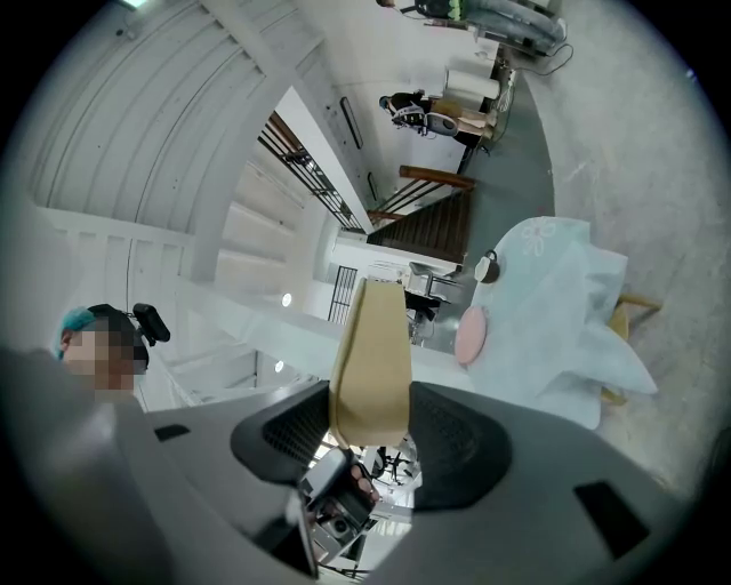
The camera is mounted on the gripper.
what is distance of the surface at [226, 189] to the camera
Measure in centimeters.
Approximately 112.7 centimeters
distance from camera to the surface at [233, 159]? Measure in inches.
Approximately 42.8 inches
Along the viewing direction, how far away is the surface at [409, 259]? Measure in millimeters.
Approximately 2681 millimeters
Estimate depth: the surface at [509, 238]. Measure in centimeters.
Approximately 52.2 centimeters
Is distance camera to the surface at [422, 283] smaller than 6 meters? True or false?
True
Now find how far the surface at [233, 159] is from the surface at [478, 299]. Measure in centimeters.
Approximately 218.9 centimeters
